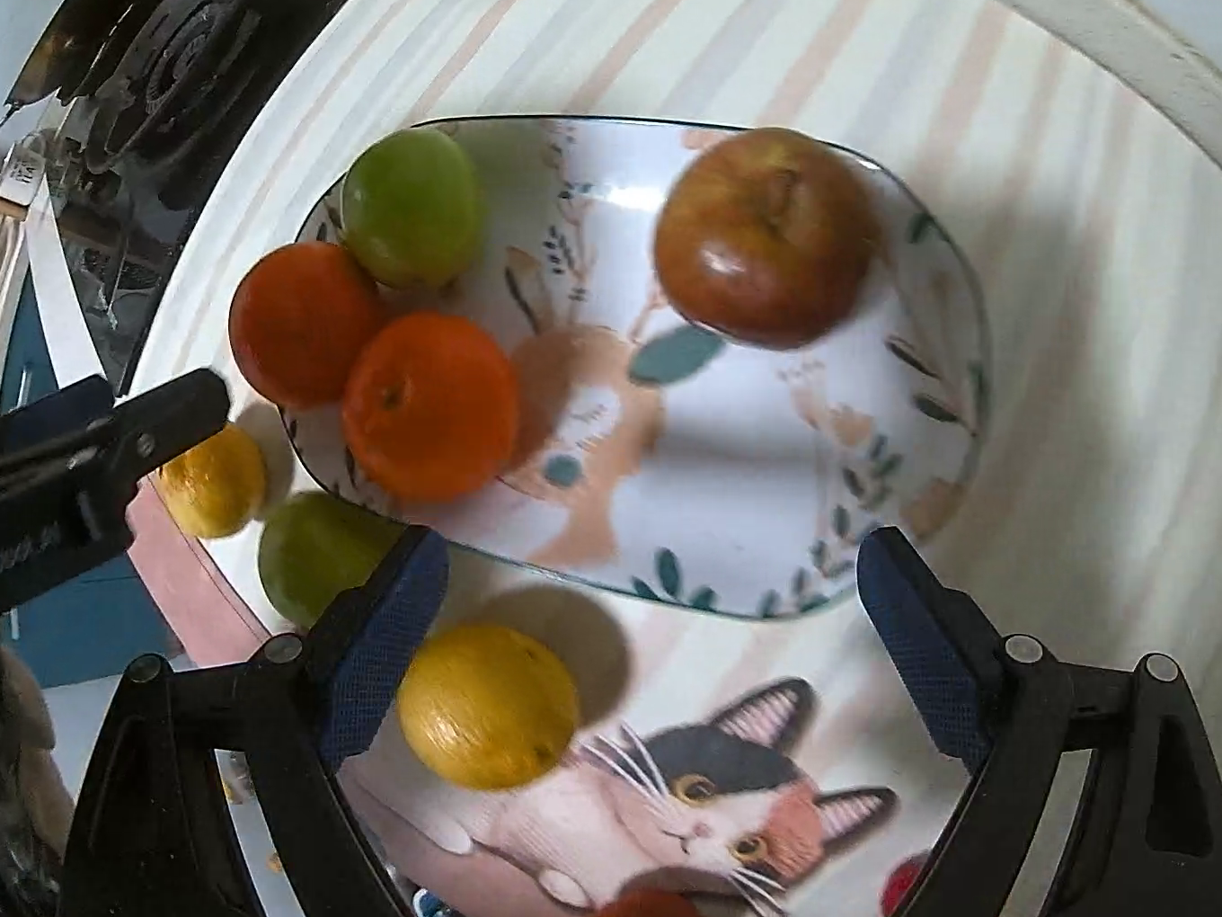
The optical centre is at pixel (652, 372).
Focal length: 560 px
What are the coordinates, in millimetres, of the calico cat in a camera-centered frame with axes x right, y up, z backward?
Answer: (24, -169, -174)
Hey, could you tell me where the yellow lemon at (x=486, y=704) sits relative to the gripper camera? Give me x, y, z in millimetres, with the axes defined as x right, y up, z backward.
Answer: (-49, -97, -142)
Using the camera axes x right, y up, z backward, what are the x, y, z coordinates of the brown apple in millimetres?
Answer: (29, 36, -136)
